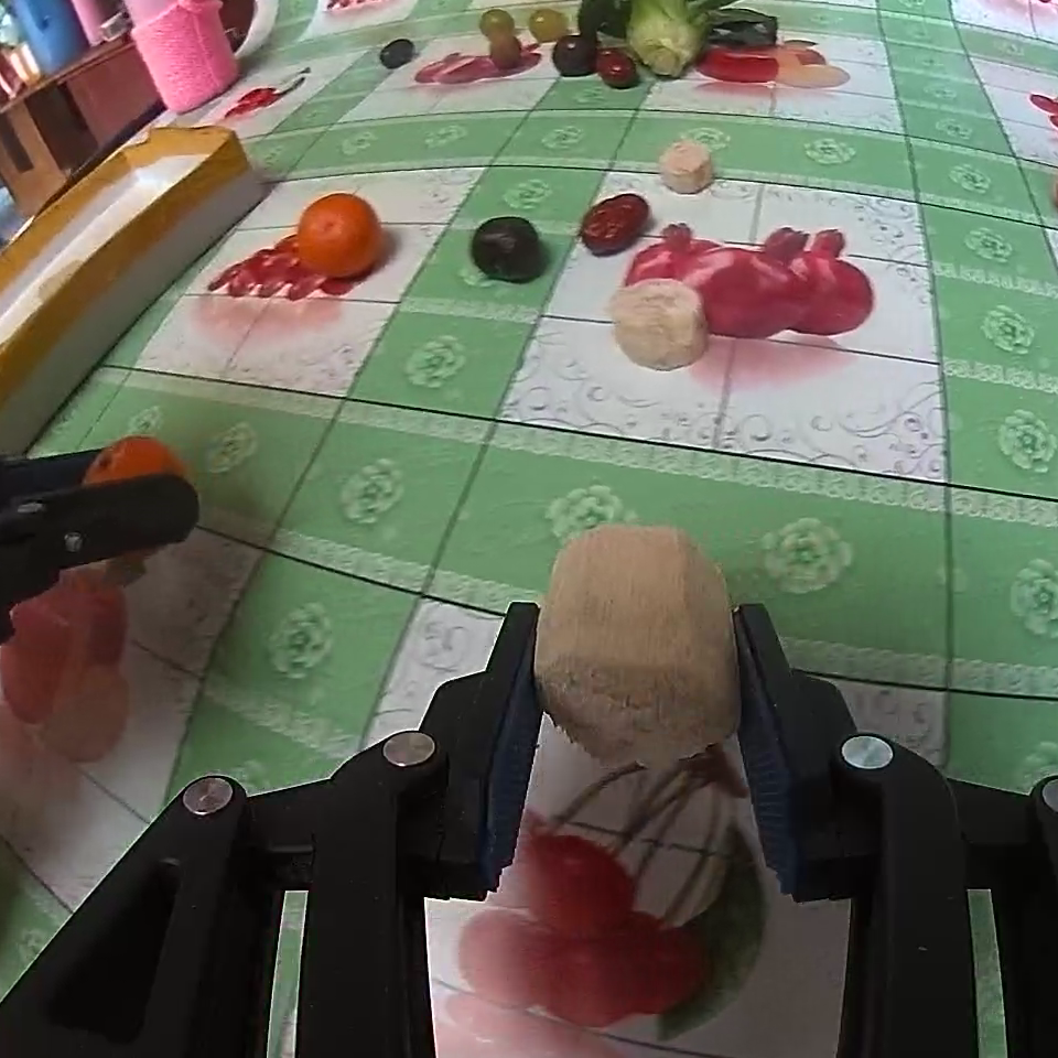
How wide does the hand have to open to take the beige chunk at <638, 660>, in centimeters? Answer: 3.2 centimeters
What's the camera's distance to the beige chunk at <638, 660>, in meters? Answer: 0.099 meters
